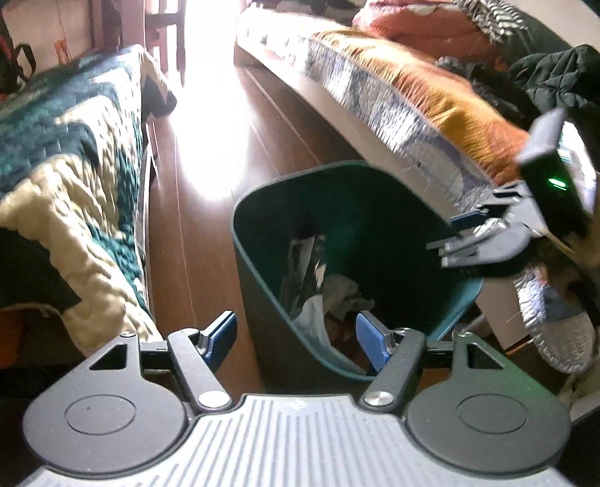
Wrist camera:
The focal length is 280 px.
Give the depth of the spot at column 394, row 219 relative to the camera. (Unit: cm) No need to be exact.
35cm.
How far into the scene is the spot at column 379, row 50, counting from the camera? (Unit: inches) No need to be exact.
18in.
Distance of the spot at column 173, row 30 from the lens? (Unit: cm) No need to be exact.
110cm.
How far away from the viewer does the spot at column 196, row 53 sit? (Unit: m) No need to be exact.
1.37m.
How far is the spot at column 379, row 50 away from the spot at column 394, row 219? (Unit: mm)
400mm.
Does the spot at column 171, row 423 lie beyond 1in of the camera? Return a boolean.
True
